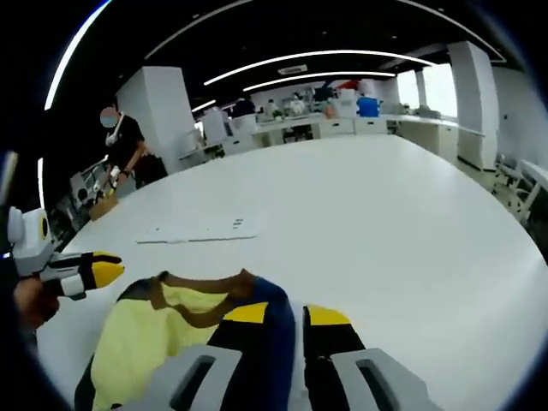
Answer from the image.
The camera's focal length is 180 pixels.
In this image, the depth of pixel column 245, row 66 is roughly 332.6 cm.
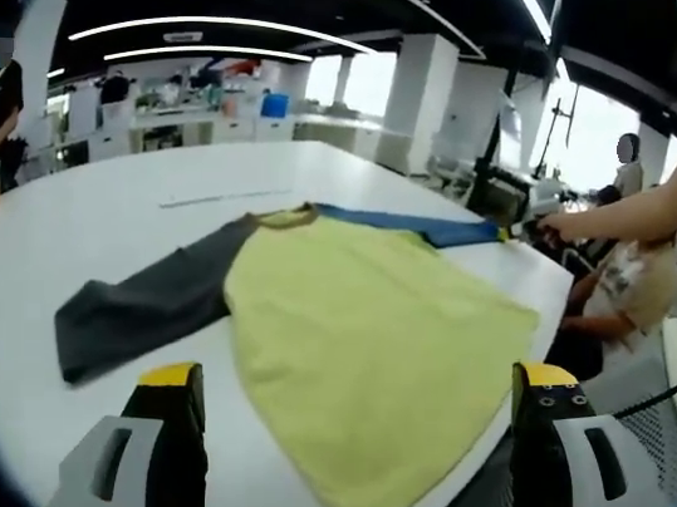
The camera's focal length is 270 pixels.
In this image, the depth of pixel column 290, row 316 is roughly 26.4 cm.
